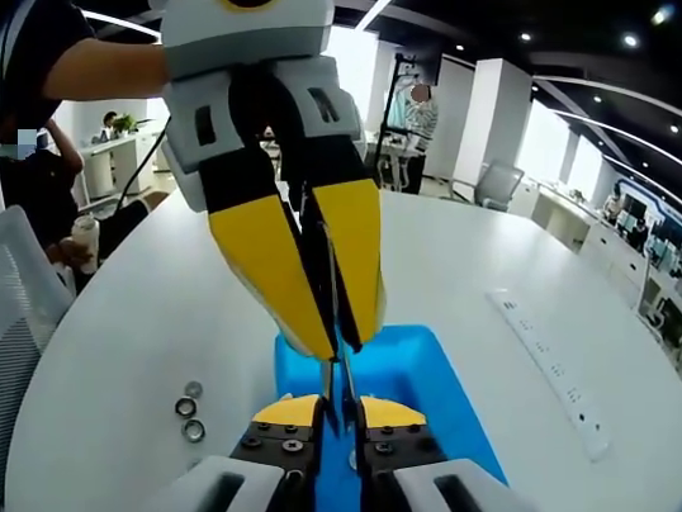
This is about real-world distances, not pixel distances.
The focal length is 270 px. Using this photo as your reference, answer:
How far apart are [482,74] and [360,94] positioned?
6.601 feet

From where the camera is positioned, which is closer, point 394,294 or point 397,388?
point 397,388

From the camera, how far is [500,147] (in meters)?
3.407

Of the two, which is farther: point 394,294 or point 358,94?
point 358,94

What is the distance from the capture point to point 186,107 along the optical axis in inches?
3.26

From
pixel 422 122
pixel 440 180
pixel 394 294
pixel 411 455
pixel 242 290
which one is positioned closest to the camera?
pixel 411 455

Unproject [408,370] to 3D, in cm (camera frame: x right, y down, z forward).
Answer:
(5.9, 9.8, 21.0)

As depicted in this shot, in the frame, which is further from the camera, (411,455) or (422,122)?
(422,122)

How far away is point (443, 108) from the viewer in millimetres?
3699

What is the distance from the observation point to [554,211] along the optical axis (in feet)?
7.373

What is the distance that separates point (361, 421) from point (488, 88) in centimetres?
454.6

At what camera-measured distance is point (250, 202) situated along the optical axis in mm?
73

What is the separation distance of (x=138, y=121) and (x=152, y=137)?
2.796 feet

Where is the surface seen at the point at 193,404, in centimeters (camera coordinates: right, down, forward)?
(-11.5, 11.2, 16.0)

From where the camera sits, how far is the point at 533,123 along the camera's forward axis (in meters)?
3.383

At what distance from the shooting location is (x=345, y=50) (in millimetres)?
3230

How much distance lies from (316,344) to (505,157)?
4.610 m

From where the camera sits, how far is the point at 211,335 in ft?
0.735

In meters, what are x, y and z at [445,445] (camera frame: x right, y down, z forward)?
(0.076, 0.134, 0.146)

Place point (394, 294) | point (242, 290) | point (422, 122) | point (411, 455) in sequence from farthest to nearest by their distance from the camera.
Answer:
point (422, 122)
point (394, 294)
point (242, 290)
point (411, 455)

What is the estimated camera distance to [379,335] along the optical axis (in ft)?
0.643

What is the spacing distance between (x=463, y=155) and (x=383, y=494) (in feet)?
15.048

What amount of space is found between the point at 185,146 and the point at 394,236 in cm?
42.1
